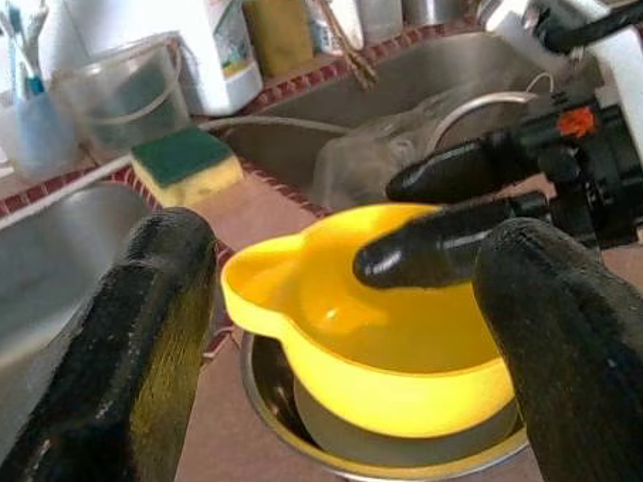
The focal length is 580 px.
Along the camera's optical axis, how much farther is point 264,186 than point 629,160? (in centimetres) around 24.3 cm
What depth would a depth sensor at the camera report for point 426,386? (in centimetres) around 19.7 cm
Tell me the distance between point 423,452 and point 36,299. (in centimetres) around 45.6 cm
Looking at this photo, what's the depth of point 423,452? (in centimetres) around 22.9 cm
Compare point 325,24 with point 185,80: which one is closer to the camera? point 185,80
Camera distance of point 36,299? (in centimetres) around 55.6 cm
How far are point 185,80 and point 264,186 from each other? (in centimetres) around 19.5 cm
